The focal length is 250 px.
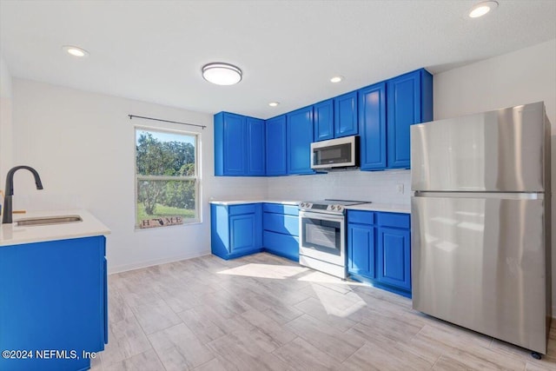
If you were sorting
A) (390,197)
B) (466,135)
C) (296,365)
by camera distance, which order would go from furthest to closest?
(390,197) > (466,135) > (296,365)

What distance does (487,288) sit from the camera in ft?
6.19

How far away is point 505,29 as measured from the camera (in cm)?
205

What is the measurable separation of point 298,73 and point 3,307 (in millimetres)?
3006

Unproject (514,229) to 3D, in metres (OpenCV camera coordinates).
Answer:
(1.67, 0.31, 1.78)

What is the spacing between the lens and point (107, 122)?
3420mm

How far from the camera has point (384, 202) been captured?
3.38 meters

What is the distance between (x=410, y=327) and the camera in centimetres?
209

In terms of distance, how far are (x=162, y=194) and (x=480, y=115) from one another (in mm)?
3981

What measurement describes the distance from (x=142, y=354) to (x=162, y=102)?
323 cm

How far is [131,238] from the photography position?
142 inches

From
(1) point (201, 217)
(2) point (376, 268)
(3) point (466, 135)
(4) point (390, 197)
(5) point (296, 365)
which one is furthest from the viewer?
(1) point (201, 217)

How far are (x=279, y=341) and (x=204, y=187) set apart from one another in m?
2.97

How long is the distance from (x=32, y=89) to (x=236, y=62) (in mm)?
2481

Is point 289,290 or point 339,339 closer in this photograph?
point 339,339

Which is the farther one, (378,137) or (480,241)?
(378,137)

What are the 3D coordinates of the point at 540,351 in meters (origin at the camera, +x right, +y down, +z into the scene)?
(1.76, 1.11, 1.69)

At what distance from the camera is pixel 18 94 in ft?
9.37

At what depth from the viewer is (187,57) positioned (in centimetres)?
244

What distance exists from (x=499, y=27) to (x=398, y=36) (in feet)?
2.54

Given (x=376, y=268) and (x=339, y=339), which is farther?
(x=376, y=268)

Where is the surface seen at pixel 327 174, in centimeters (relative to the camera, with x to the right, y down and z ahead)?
(80, -18, 410)

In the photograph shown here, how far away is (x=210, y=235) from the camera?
438cm
